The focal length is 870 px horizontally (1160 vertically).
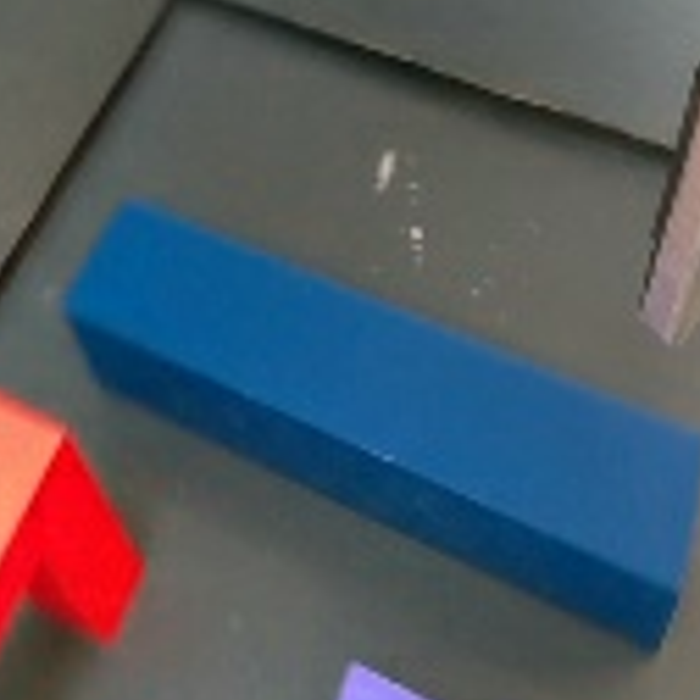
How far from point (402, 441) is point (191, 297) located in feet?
0.26

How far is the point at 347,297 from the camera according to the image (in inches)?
10.86

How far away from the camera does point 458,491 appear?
0.803 feet

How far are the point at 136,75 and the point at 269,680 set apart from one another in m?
0.21

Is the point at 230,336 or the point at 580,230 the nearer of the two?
the point at 230,336

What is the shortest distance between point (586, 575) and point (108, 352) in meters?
0.16

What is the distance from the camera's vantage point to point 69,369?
12.71 inches

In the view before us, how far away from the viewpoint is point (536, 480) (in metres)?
0.24

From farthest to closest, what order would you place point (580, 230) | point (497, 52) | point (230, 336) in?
point (497, 52) > point (580, 230) > point (230, 336)

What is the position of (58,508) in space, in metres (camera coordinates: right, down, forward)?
(-0.076, 0.031, 0.237)

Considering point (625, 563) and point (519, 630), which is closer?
point (625, 563)

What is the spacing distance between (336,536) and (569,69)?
16.4 centimetres

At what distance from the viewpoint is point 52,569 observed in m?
0.24

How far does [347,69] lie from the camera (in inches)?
14.60

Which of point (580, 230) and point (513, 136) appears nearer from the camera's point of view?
point (580, 230)

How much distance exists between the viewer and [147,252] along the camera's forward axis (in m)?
0.29

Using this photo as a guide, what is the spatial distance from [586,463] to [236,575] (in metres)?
0.11

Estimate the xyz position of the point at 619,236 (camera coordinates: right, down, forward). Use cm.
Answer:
(10.1, -3.2, 31.9)

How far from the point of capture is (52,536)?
23.7cm

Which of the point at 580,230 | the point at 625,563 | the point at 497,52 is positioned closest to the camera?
the point at 625,563

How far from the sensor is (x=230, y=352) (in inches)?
10.72

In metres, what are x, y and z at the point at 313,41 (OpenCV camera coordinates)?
(-0.016, -0.102, 0.380)

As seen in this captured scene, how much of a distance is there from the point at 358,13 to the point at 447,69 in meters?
0.04
